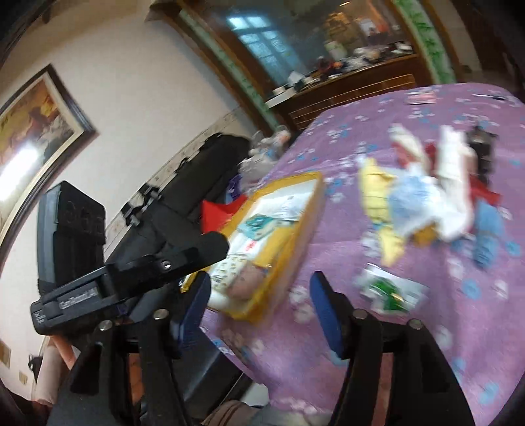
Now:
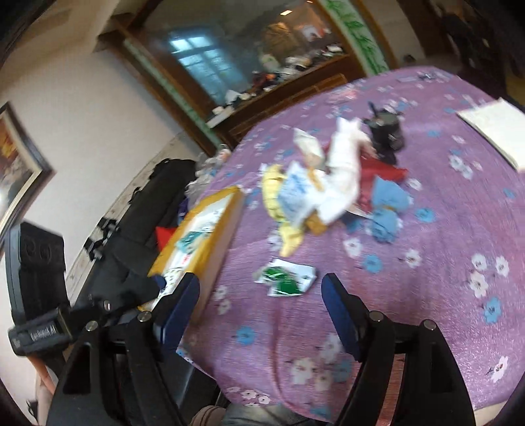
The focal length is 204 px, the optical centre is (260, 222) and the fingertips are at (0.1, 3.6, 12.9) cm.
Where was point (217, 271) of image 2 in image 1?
[295, 267]
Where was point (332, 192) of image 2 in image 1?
[450, 206]
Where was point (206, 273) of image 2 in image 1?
[285, 269]
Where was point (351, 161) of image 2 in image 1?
[462, 176]
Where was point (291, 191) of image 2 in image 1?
[409, 195]
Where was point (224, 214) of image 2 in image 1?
[310, 202]
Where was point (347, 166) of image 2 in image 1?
[460, 180]
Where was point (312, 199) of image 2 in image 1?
[433, 209]
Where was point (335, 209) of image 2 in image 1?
[455, 226]
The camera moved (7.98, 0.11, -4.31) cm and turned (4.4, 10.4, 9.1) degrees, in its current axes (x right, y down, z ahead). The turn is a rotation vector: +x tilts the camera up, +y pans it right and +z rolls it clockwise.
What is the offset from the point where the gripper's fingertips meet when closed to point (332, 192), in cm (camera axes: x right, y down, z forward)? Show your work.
Same point in image 1: (450, 206)
Lens distortion: too large to triangulate
Estimated depth ≈ 20.1 cm
Right of the camera ≈ 7.5 cm
Down from the camera ≈ -3.1 cm
From the fingertips = (right, down, depth) - fingertips = (7.5, -3.1, 20.1) - (0.1, 3.6, 12.9) = (7.4, -6.7, 7.2) cm
Between the fingers? no
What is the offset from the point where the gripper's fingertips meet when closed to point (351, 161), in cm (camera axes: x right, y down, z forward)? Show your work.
Same point in image 1: (462, 176)
Lens distortion: too large to triangulate
Estimated depth ≈ 22.2 cm
Right of the camera ≈ 11.2 cm
Down from the camera ≈ -7.5 cm
From the fingertips = (right, down, depth) - fingertips = (11.2, -7.5, 22.2) - (0.1, 3.6, 12.9) = (11.1, -11.1, 9.3) cm
Between the fingers? no
